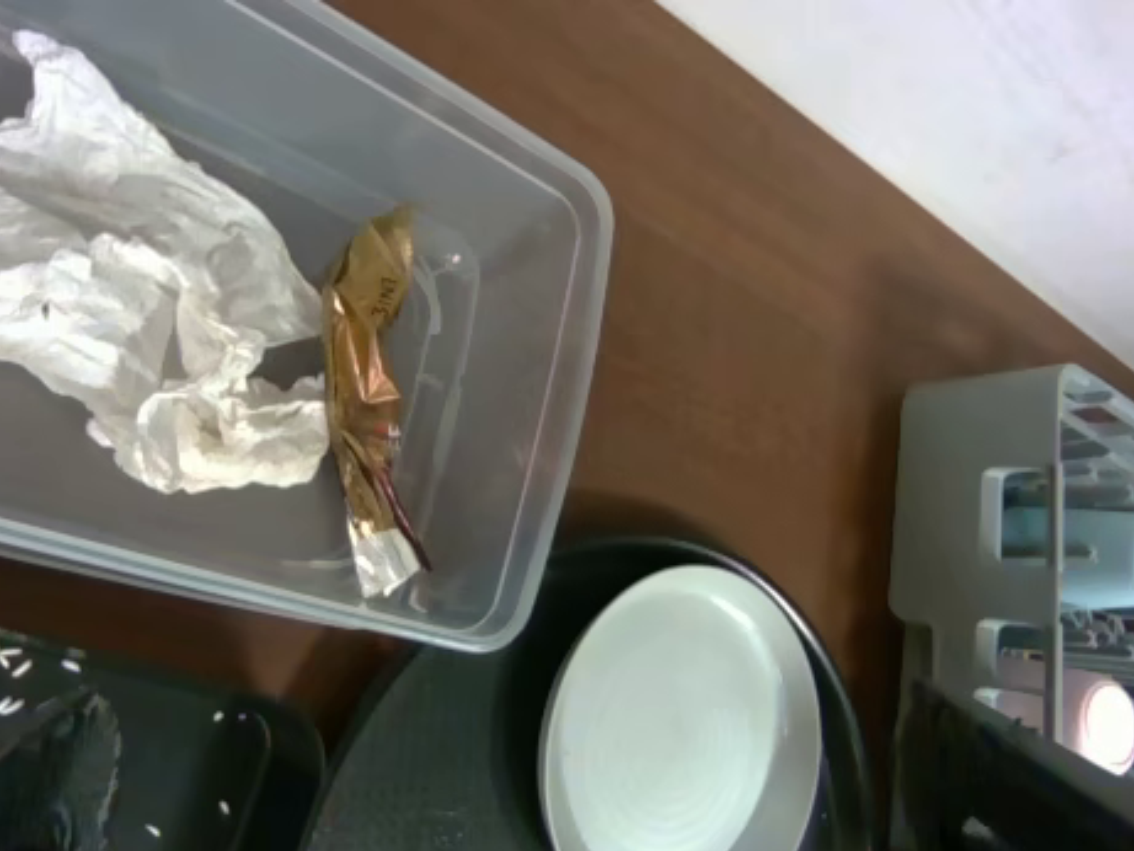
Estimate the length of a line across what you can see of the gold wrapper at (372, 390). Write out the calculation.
Actual size ≈ 15.2 cm
Opposite edges: (365, 226), (382, 595)
Apparent size = √((382 − 365)² + (595 − 226)²) = 369 px
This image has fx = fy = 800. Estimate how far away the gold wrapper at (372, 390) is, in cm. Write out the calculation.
Distance = focal length × actual size ÷ apparent size = 800 × 15.2 ÷ 369 = 33.0 cm
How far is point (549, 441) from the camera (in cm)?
29.1
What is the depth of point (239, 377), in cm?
29.1
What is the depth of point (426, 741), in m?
0.35
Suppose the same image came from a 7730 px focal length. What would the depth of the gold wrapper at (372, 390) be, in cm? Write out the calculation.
Distance = focal length × actual size ÷ apparent size = 7730 × 15.2 ÷ 369 = 318.4 cm
